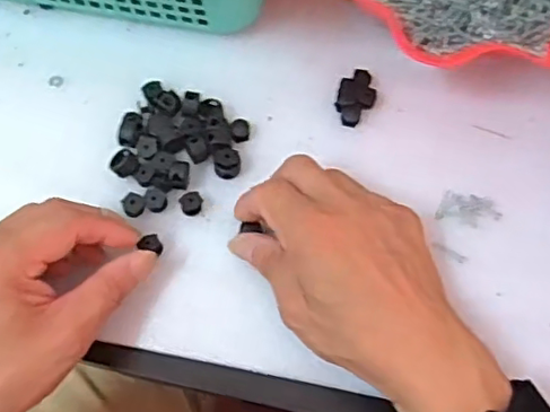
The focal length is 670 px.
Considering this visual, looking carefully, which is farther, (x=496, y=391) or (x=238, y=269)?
(x=238, y=269)

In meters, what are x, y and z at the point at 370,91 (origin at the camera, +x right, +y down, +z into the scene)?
(0.062, -0.074, 0.436)

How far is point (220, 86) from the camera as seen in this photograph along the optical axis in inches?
17.62

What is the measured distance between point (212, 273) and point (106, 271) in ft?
0.220

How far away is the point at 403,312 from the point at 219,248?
123 mm

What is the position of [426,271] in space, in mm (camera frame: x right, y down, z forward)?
(78, 34, 351)

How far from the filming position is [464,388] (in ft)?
1.047

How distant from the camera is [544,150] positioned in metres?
0.424

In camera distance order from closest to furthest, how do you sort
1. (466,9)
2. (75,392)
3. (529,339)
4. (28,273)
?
(28,273) < (529,339) < (466,9) < (75,392)

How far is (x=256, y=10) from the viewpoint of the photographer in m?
0.457

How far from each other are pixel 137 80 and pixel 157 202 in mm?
94

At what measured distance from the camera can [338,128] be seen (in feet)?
1.427

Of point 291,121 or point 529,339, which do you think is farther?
point 291,121

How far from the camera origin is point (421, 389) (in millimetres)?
320

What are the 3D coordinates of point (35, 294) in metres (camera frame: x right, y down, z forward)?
(-0.117, 0.043, 0.328)

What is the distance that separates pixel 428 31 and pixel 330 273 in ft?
0.608

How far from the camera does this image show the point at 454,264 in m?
0.395

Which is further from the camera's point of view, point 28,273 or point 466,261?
point 466,261

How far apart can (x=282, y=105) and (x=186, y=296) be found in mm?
142

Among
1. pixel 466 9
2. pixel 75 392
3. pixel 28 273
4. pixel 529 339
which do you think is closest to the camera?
pixel 28 273

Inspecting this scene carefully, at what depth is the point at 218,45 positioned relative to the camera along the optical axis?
0.461 metres

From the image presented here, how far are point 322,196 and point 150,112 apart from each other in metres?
0.142

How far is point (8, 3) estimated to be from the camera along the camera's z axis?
479 mm
